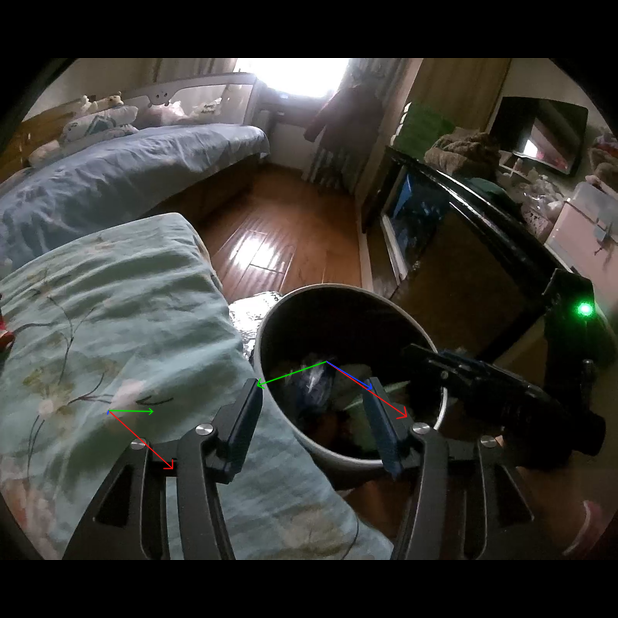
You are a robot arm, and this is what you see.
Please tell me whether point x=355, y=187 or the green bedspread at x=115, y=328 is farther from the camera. point x=355, y=187
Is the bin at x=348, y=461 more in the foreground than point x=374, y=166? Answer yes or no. yes
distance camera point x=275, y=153 181.5 cm
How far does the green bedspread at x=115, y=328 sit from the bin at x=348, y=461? 21.8 cm
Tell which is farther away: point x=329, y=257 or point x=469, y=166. point x=329, y=257
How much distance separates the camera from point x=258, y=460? 13.2 cm
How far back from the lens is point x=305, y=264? 108.0 cm
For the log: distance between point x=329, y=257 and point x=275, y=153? 142.4 cm
